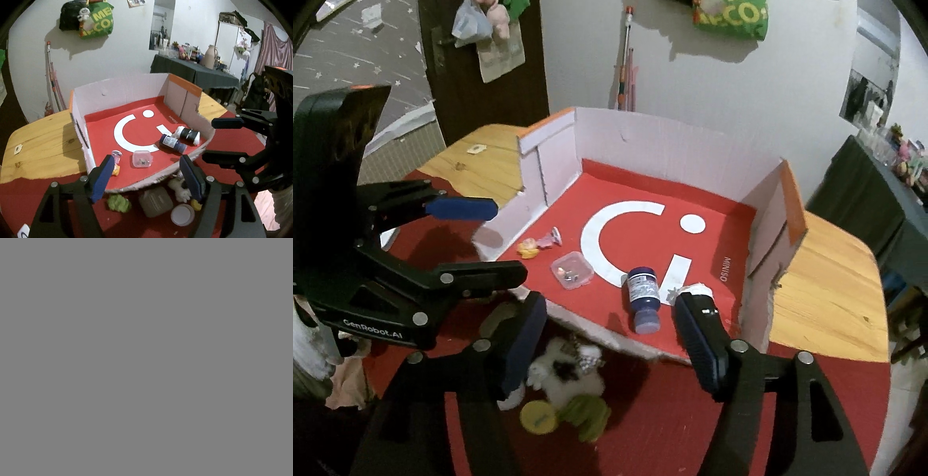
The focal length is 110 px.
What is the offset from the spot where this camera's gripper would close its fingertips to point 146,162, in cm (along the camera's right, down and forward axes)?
(0.0, 3.2, 7.4)

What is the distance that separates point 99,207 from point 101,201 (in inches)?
0.47

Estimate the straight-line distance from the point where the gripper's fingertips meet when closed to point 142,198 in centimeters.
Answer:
8.1

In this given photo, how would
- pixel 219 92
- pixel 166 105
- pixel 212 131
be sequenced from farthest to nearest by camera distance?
pixel 219 92 > pixel 166 105 > pixel 212 131

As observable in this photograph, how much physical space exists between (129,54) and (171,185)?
4.324 feet

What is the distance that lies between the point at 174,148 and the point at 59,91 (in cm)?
130.6

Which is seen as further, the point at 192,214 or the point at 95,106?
the point at 95,106

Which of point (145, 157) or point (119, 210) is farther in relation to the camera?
point (145, 157)

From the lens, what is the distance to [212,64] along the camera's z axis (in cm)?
101.3

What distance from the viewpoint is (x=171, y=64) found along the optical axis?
39.50 inches

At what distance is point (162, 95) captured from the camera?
0.358 m

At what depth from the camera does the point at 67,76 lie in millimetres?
898

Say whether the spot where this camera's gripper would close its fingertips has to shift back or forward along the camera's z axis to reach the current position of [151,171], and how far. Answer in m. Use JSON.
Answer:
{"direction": "forward", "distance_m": 0.071}

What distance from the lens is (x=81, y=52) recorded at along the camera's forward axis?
814mm

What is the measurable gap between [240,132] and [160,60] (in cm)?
114.8

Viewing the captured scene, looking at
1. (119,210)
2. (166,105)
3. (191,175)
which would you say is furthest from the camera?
(166,105)

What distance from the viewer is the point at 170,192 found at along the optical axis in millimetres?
176

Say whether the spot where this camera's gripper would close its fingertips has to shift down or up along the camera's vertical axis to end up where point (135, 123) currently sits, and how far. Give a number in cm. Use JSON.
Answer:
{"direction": "up", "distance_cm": 4.5}

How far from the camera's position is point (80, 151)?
0.224 m

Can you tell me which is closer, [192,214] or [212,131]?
[192,214]

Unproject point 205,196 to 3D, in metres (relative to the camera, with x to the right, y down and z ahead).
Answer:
(0.041, 0.048, 0.059)

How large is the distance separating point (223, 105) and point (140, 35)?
64.50 inches

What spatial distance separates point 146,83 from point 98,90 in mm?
135

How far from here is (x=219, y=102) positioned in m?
1.688

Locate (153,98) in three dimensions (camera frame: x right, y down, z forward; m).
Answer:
(0.021, -0.090, 0.351)

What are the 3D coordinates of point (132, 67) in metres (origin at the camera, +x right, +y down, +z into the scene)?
(-0.174, -0.719, 1.205)

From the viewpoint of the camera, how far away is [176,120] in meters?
0.320
